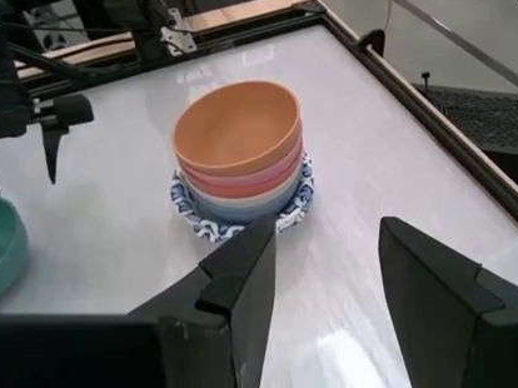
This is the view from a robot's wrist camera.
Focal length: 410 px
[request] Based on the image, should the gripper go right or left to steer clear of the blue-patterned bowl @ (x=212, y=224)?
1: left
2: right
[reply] 2
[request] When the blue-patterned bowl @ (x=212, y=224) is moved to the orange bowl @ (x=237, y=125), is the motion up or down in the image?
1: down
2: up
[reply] 2
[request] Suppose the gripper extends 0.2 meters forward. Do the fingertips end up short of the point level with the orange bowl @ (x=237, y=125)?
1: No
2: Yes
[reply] 2
